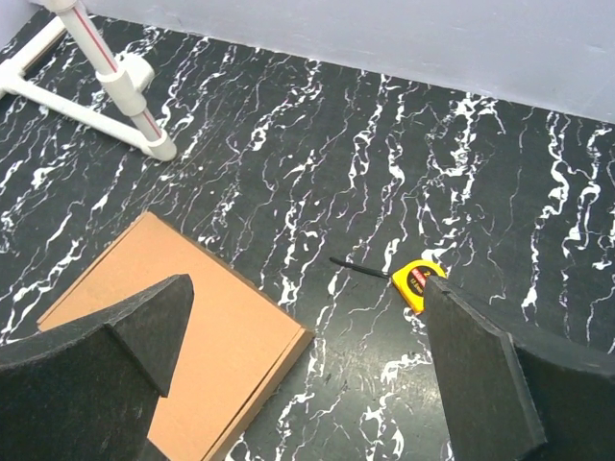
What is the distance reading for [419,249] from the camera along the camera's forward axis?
21.17 inches

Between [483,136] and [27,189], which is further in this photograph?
[27,189]

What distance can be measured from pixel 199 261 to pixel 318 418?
0.744ft

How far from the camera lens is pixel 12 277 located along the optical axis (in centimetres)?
59.5

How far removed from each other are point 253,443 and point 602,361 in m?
0.466

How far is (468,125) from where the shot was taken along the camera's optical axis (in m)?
0.611

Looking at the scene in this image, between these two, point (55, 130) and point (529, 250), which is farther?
point (55, 130)

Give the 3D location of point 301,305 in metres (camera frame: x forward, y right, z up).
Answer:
(0.525, -0.007, -0.095)

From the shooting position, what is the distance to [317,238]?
56.2cm

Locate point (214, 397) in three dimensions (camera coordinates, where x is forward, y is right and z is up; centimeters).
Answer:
(43.2, -9.5, -17.2)

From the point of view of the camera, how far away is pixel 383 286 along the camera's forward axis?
522mm

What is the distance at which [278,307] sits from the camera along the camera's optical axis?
19.08 inches

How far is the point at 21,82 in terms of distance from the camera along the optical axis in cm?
73.1

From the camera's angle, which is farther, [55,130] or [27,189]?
[55,130]

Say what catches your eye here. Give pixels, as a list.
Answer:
- orange tape measure [416, 278]

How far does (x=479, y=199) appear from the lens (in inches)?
21.95

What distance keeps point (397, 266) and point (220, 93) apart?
41.1 centimetres

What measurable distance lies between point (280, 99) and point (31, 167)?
16.16 inches
